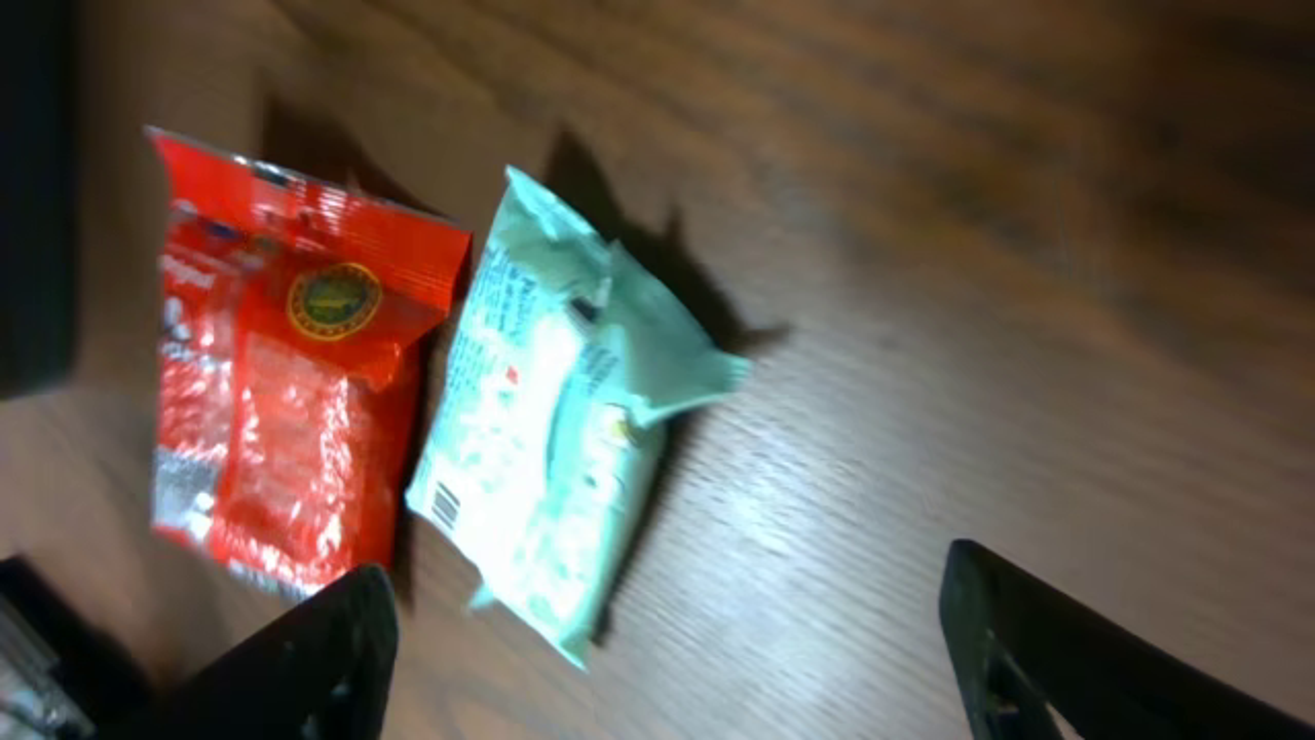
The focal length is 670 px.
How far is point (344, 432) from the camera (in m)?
0.209
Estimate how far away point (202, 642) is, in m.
0.347
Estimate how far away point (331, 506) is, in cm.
22.0
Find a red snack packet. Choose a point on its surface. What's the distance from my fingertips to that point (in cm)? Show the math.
Where the fingertips would meet: at (650, 612), depth: about 9.5 cm
Red snack packet: at (309, 270), depth: about 21.2 cm
Ahead = object depth - fingertip depth = 21.2 - 9.5 = 11.7 cm
Right of the fingertips: about -10.9 cm
Down from the fingertips: about -6.6 cm
Distance = sqrt(ahead^2 + right^2 + down^2) = sqrt(11.7^2 + (-10.9)^2 + (-6.6)^2) = 17.3 cm
